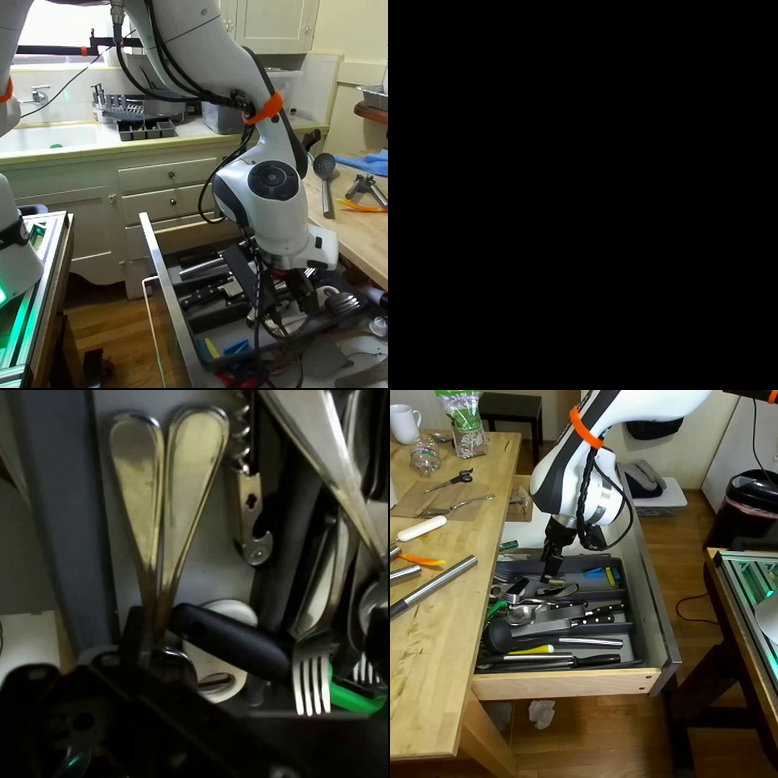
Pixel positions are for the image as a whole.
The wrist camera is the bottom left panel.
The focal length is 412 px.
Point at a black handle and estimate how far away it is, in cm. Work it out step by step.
Location: (233, 643)
Edge pixels: (170, 615), (289, 665)
Size in pixels = √((289 − 170)² + (665 − 615)²) = 129 px
True size ≈ 7.9 cm
Depth = focal length × true size ÷ size in pixels = 412 × 7.9 ÷ 129 = 25.2 cm
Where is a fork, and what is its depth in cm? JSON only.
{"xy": [311, 686], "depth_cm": 25.5}
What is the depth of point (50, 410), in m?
0.133
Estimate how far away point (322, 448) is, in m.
0.167
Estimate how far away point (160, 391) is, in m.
0.163
